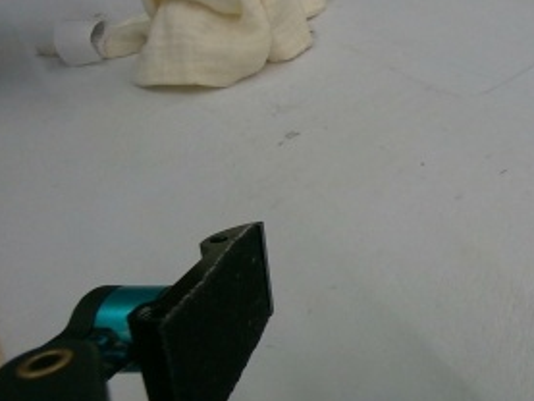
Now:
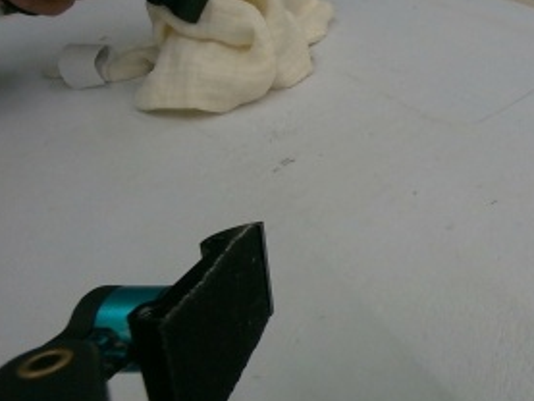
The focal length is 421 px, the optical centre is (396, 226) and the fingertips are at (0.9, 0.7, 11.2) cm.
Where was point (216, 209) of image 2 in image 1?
[222, 183]
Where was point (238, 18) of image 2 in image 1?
out of view
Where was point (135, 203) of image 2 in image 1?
[139, 179]
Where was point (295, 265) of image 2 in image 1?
[305, 237]
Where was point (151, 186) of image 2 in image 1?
[154, 161]
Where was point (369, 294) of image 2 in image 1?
[379, 264]
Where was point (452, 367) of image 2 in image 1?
[457, 354]
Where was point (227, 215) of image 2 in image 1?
[232, 189]
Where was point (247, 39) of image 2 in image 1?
[236, 6]
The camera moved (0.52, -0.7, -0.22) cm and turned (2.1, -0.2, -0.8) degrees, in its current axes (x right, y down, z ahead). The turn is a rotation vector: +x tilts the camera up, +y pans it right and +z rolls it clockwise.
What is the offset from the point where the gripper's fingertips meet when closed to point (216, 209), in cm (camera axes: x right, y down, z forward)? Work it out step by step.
Match in image 1: (222, 183)
Lens distortion: small
Corrected for the turn = (222, 183) rotated by (-2.1, 0.2, 0.8) degrees = (225, 196)
Parallax in y = 196 − 209 = -13 px
Pixels from centre = 196 − 226 = -30 px
Depth = (focal length × move down − pixels from centre × move ahead) ÷ parallax = (421 × (-0.7) − (-30) × (-0.22)) ÷ (-13) = (-294.7 − 6.6) ÷ (-13) = -301.3 ÷ (-13) = 23.2 cm
Right of the camera = (x − centre x) × depth ÷ focal length = (216 − 396) × 23.2 ÷ 421 = -9.9 cm
Down from the camera = (y − centre y) × depth ÷ focal length = (209 − 226) × 23.2 ÷ 421 = -0.9 cm
Offset = (right, down, depth) − fingertips = (-9.9, -0.9, 23.2) − (0.9, 0.7, 11.2) = (-10.8, -1.6, 12.0) cm
If I closed now, would that point be between the fingertips? no
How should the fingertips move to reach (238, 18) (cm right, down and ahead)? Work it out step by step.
Match in image 1: out of view, so can't triangulate
Depth ≈ 28.9 cm
Right of the camera ≈ -11.0 cm
Down from the camera ≈ -14.5 cm
Offset = (right, down, depth) − fingertips = (-11.0, -14.5, 28.9) − (0.9, 0.7, 11.2) = (-11.9, -15.2, 17.7) cm
If I closed now, would that point be between the fingertips? no
